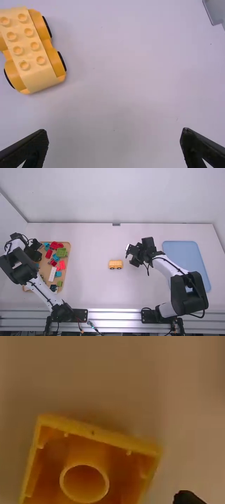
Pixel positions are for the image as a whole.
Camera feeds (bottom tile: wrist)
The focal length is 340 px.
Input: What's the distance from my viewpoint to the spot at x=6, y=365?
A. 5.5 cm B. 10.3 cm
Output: B
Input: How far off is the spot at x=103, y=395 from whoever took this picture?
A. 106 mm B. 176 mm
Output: A
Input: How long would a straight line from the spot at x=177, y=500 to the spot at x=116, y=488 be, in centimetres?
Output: 1.7 cm
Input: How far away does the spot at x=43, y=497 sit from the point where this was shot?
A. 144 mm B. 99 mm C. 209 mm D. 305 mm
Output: B
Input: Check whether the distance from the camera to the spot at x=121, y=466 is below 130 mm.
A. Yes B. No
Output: A
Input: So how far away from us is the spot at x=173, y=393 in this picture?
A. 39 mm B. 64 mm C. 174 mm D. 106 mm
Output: D
